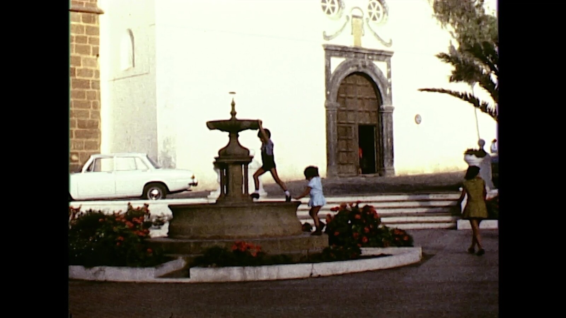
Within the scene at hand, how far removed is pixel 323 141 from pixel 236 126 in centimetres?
1187

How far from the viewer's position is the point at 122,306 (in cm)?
732

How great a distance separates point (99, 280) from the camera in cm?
932

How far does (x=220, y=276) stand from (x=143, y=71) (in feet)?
39.6

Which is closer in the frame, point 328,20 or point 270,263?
point 270,263

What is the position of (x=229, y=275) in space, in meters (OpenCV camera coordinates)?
(-0.56, 1.22, 8.90)

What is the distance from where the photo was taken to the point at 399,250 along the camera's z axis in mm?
10805

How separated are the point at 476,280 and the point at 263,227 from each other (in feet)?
9.63

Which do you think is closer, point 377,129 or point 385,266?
point 385,266

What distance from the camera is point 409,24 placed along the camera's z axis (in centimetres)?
2578

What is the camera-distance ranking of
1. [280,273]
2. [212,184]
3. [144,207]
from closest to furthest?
[280,273] → [144,207] → [212,184]

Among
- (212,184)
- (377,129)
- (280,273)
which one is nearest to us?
(280,273)

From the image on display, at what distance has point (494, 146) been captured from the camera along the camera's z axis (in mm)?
27891

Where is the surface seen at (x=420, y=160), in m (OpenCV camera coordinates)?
(4.29, 0.06, 26.34)

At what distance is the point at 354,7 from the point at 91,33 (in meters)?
7.63

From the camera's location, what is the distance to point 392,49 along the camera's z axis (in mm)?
25531

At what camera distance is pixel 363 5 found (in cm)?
2458

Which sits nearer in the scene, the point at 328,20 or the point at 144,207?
the point at 144,207

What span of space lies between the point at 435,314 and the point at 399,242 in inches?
185

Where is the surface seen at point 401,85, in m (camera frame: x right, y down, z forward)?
(3.63, -2.25, 25.91)

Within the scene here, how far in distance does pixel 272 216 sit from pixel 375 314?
408cm

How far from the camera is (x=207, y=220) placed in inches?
412

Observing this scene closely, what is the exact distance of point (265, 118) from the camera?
2147 centimetres
